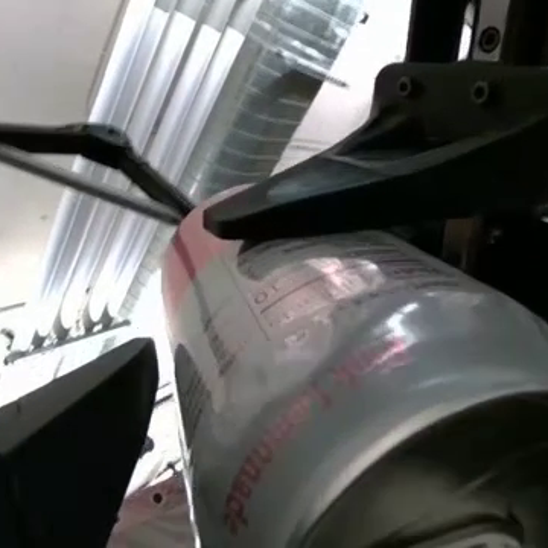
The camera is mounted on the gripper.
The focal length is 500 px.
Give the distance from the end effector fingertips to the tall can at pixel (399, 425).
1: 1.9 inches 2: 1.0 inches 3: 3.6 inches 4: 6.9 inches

1

